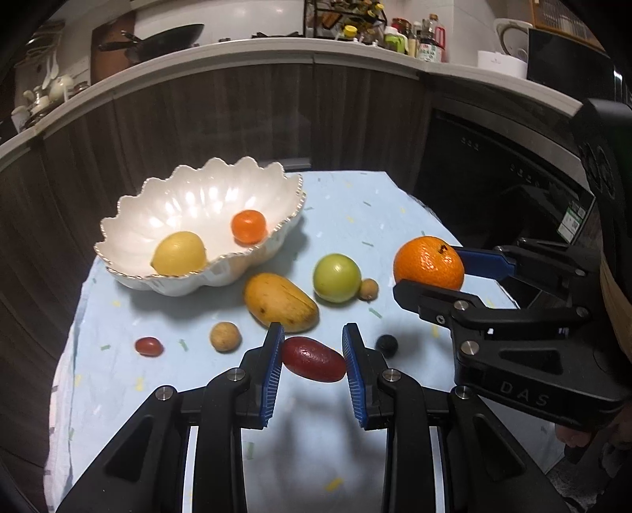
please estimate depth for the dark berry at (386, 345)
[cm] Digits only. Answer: 20.0
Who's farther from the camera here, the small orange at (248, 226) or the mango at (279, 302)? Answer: small orange
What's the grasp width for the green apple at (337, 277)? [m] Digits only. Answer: 0.047
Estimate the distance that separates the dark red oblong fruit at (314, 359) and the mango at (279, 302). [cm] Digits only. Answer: 11.1
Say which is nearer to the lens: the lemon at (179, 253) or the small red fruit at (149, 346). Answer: small red fruit
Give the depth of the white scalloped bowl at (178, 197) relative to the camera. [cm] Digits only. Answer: 35.0
